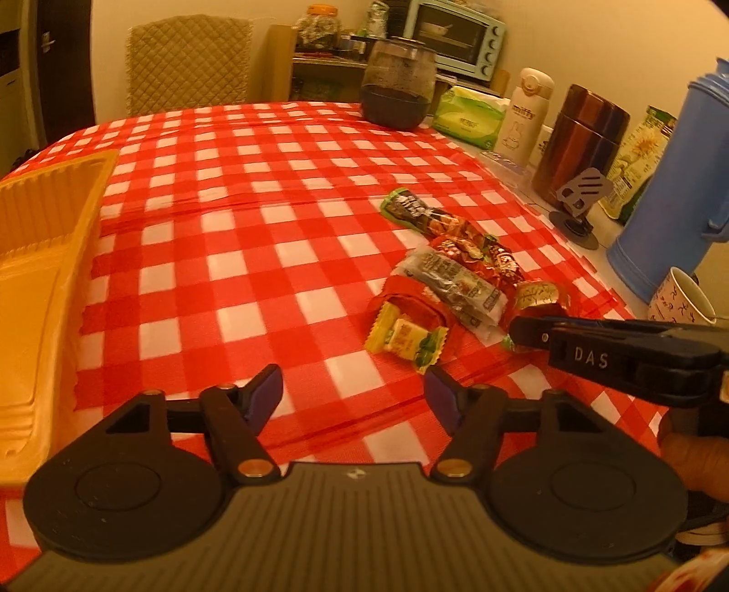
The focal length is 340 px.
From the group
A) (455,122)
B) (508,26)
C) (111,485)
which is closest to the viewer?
(111,485)

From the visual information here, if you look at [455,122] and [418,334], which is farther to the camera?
[455,122]

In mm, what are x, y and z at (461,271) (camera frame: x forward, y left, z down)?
(252, -82, -12)

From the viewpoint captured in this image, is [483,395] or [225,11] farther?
[225,11]

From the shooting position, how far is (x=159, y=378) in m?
0.169

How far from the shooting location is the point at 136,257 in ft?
0.760

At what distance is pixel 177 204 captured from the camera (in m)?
0.288

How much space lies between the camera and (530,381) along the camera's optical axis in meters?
0.209

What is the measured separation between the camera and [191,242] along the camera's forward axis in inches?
9.99

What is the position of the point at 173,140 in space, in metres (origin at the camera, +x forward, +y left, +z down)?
(0.396, 0.254, -0.206)

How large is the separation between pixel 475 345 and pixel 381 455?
10.8cm

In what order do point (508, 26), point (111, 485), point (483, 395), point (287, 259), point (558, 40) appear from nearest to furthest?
point (111, 485) → point (483, 395) → point (287, 259) → point (558, 40) → point (508, 26)

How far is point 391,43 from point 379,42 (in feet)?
0.082

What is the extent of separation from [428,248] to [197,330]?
185mm

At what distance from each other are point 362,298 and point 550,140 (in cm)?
43.6

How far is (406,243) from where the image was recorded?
0.995ft

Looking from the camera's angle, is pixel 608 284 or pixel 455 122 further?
pixel 455 122

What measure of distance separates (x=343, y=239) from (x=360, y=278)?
0.158 feet

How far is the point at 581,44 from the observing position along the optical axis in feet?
2.427

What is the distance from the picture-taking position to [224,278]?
0.234 metres

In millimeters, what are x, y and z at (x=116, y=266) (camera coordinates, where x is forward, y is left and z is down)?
(221, 188, -16)

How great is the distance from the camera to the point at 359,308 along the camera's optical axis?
0.775 ft

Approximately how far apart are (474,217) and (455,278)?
151mm
